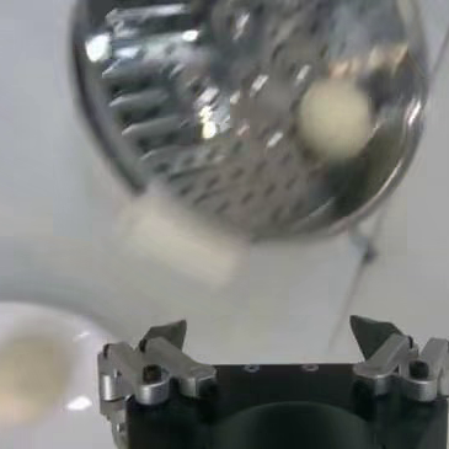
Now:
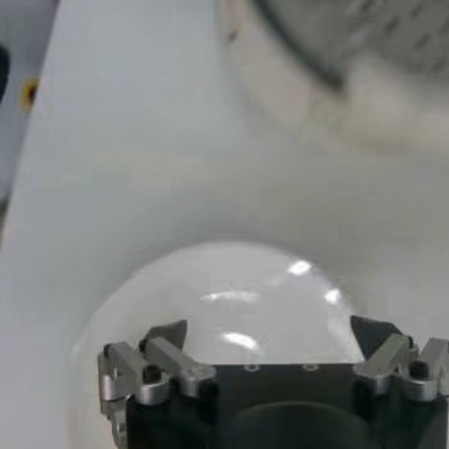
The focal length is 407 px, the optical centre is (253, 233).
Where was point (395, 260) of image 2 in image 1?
[201, 344]
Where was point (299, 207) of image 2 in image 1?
[118, 278]
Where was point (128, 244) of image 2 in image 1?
out of view
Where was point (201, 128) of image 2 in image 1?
[33, 182]
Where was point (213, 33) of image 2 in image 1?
[71, 97]
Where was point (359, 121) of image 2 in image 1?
[135, 239]
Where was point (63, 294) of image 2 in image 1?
out of view
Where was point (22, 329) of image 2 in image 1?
out of view
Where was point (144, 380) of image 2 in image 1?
on the gripper
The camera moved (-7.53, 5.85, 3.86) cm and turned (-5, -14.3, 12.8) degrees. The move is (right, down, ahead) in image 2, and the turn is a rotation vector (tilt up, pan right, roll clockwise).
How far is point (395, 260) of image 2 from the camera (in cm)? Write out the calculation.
In image 1: (201, 344)
Lens distortion: small
Without the rotation = (201, 344) rotated by (5, 14.3, -12.8) degrees = (324, 305)
Parallax in x = 324 - 395 = -71 px
Pixels from centre = 324 - 253 = 71 px
Depth = (focal length * move right - pixels from centre * move ahead) / parallax = (407 * (-7.53) - 71 * 3.86) / (-71) = (-3064.71 - 274.06) / (-71) = -3338.77 / (-71) = 47.0 cm
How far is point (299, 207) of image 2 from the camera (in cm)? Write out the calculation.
In image 1: (118, 278)
Lens distortion: small
Without the rotation = (118, 278) rotated by (5, 14.3, -12.8) degrees = (233, 257)
Parallax in x = 233 - 299 = -66 px
Pixels from centre = 233 - 253 = -20 px
Depth = (focal length * move right - pixels from centre * move ahead) / parallax = (407 * (-7.53) - (-20) * 3.86) / (-66) = (-3064.71 - (-77.2)) / (-66) = -2987.51 / (-66) = 45.3 cm
